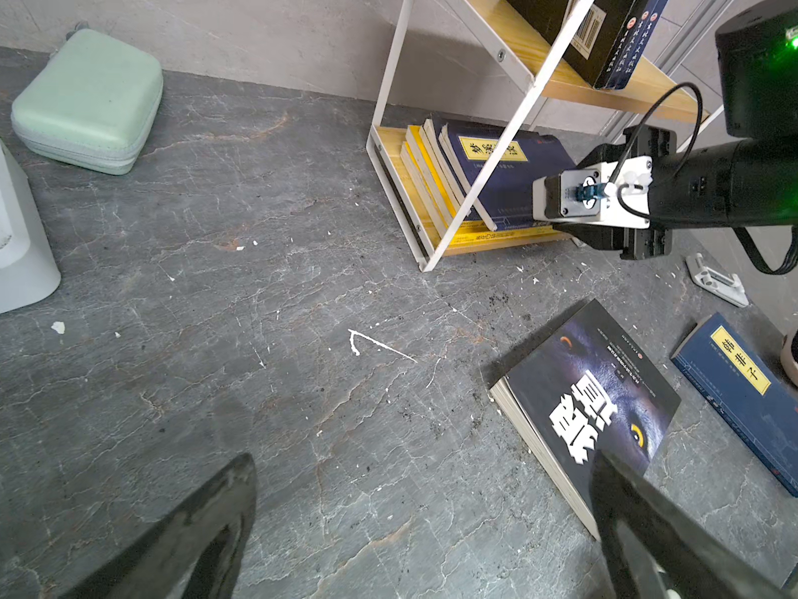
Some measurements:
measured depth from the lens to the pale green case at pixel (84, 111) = 28.4 cm.
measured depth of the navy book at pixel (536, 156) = 41.7 cm.
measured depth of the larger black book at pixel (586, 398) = 33.9 cm.
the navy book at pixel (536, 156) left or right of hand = Right.
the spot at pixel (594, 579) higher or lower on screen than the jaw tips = Lower.
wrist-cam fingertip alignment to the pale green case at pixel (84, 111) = 28.5 cm to the left and 8.3 cm up.
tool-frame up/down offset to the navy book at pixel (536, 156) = 3.4 cm up.
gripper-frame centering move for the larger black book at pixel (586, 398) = 16.7 cm to the right and 16.0 cm down.
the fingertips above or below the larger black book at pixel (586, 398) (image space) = Below.
